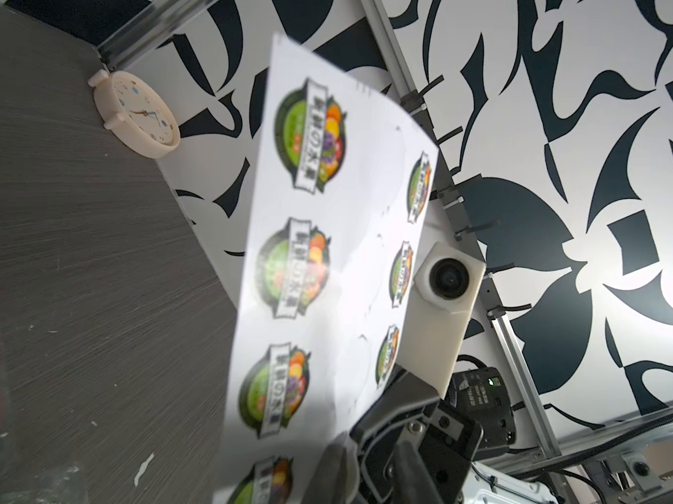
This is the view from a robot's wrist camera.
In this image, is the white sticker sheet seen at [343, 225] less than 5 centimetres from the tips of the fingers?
Nope

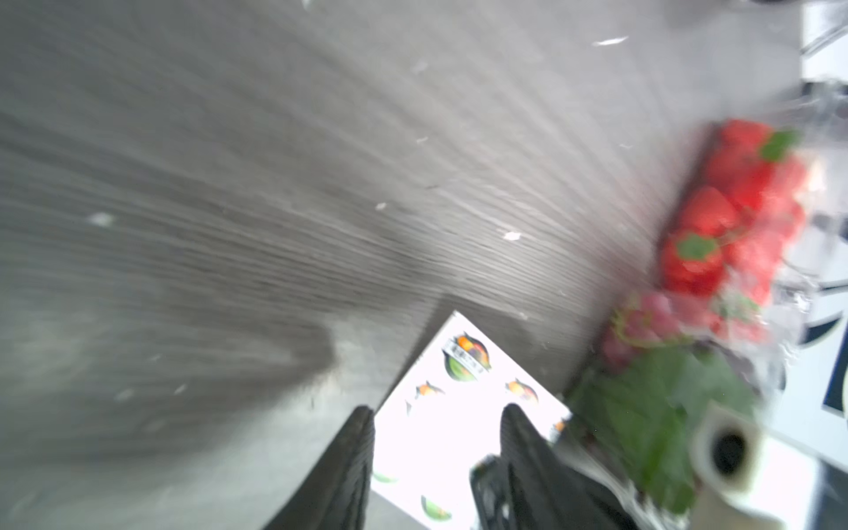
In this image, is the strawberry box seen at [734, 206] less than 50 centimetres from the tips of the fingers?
Yep

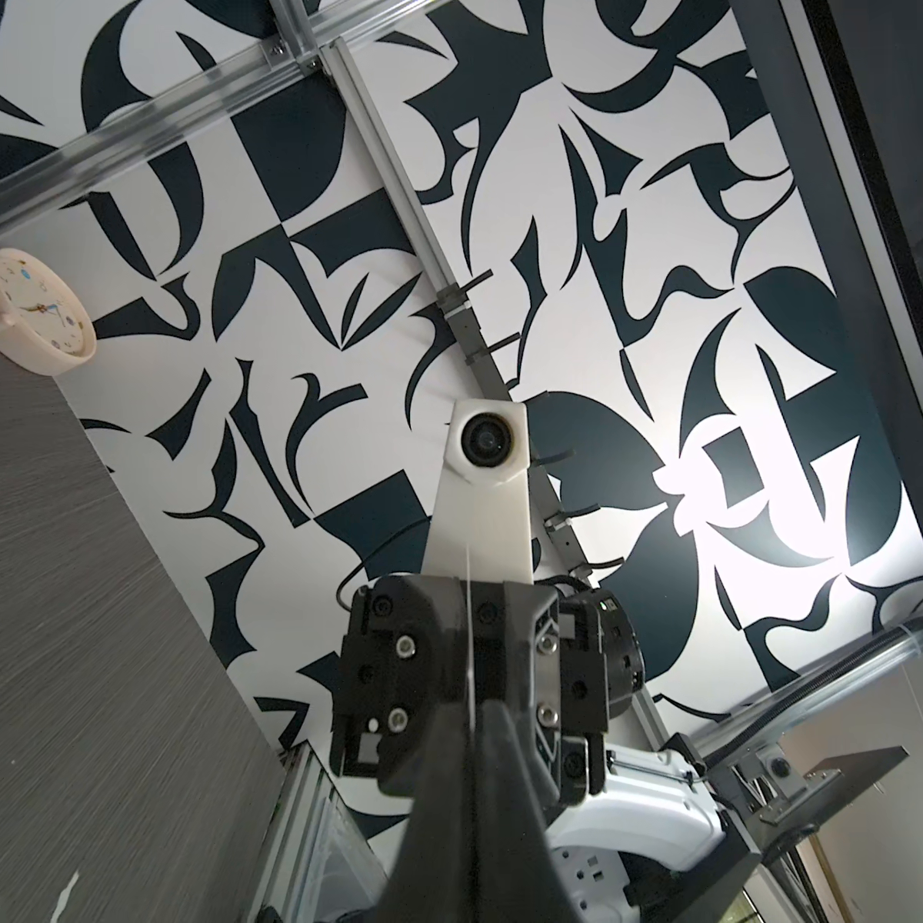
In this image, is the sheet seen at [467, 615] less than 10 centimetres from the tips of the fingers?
Yep

